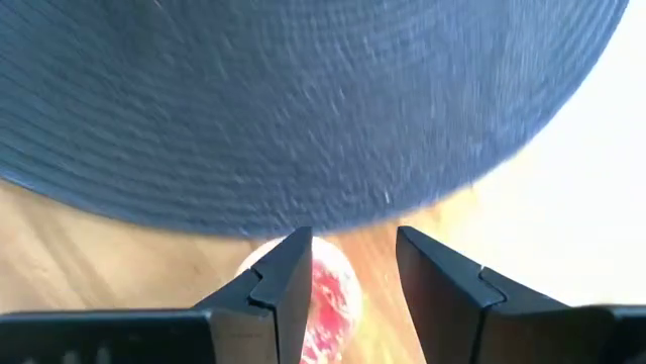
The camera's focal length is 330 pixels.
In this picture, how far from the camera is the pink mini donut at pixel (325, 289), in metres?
0.127 metres
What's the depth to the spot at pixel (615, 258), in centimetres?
16.8 centimetres
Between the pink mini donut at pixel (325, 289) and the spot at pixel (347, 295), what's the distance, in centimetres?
1.0 centimetres
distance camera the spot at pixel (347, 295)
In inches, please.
5.1 inches
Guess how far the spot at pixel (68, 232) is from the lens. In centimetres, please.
11.6 centimetres
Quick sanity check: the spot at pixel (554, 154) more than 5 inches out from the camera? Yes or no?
yes
